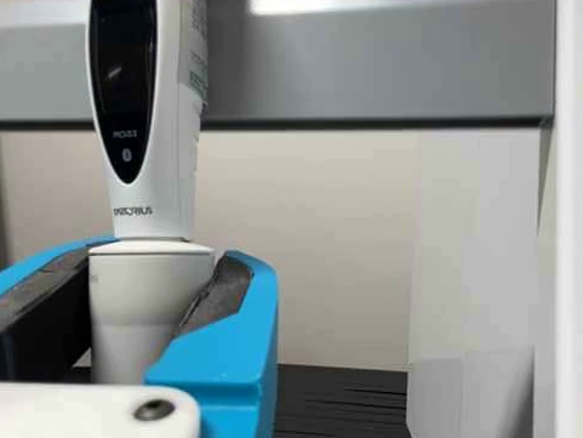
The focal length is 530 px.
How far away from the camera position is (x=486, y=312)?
312 mm

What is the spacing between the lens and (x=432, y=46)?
164mm

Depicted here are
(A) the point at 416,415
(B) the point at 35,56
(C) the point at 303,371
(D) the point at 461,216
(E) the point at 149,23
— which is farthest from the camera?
(C) the point at 303,371

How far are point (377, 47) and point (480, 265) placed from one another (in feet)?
0.648

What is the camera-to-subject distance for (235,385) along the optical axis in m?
0.075

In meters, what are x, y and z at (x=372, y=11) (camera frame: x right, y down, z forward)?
(0.026, -0.066, 0.168)

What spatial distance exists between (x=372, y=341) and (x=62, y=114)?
2.366 feet

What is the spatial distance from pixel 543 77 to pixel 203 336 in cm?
12.9

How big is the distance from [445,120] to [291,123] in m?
0.051

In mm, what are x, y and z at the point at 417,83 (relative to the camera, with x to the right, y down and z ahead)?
(40, -43, 167)

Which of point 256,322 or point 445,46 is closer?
point 256,322

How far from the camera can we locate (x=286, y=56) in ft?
0.577

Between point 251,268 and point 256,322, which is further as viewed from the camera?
point 251,268

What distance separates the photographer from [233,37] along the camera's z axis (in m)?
0.179

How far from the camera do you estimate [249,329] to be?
0.303 ft

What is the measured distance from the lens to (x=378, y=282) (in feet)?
2.733

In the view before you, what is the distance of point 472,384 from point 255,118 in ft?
0.801

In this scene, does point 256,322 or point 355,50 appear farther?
point 355,50

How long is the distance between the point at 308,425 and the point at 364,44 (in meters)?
0.516

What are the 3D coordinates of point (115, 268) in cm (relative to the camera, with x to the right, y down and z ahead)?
(-3.6, 1.0, 11.3)

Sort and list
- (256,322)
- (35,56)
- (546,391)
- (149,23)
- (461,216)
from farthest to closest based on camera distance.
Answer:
1. (461,216)
2. (35,56)
3. (546,391)
4. (149,23)
5. (256,322)

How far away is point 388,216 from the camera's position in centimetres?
81.3

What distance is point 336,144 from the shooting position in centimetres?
81.6
